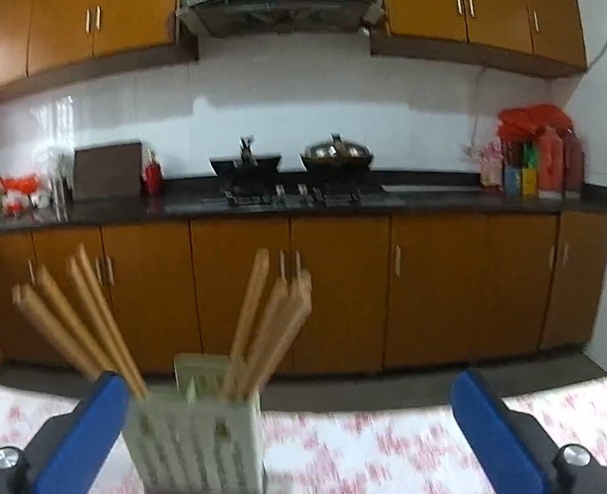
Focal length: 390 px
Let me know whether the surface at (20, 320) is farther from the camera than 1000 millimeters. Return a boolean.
True
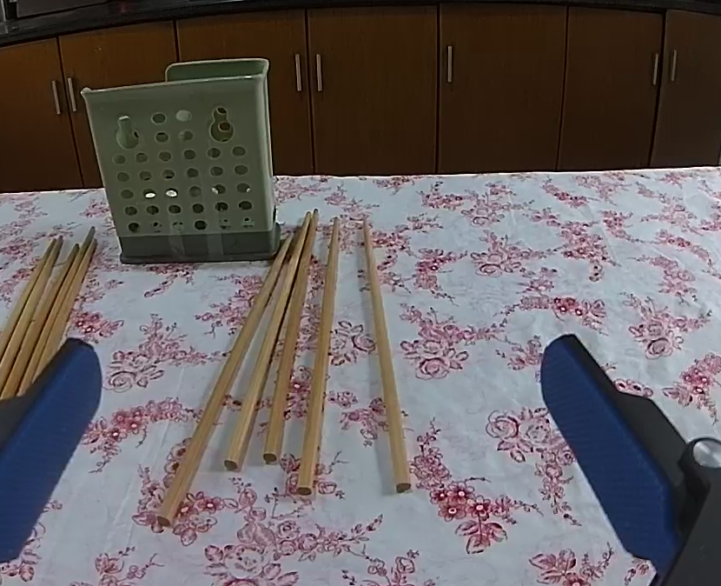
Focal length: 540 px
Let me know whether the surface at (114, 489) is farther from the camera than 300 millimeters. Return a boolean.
False
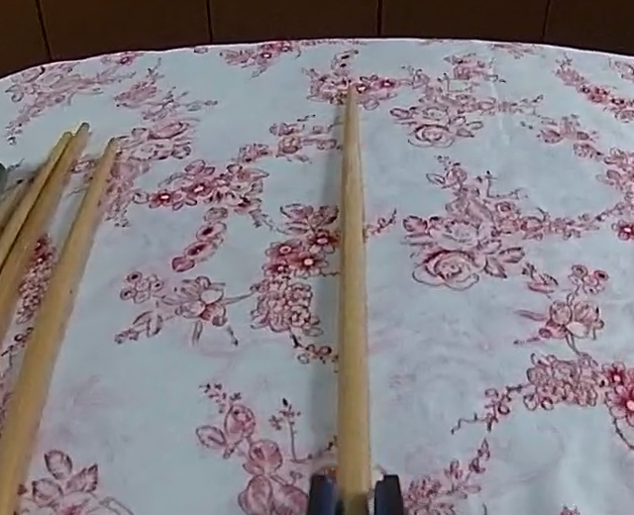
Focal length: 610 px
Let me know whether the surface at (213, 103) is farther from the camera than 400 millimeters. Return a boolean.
False
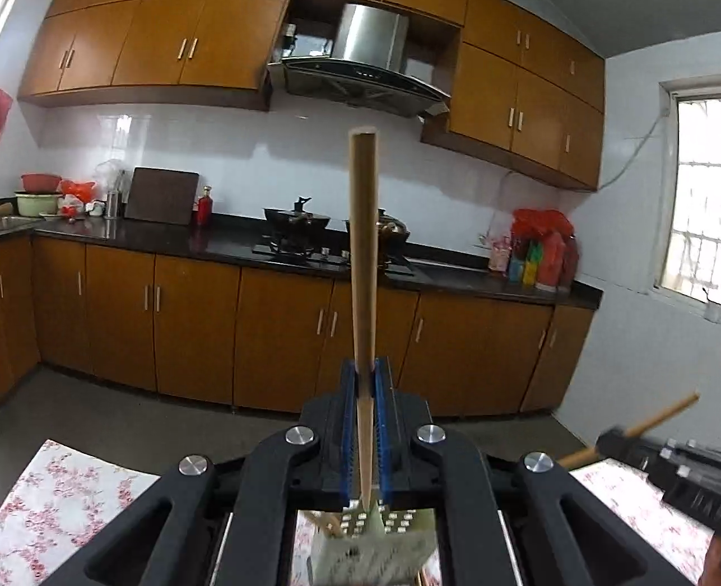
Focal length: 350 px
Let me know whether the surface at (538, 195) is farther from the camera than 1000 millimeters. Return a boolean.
True
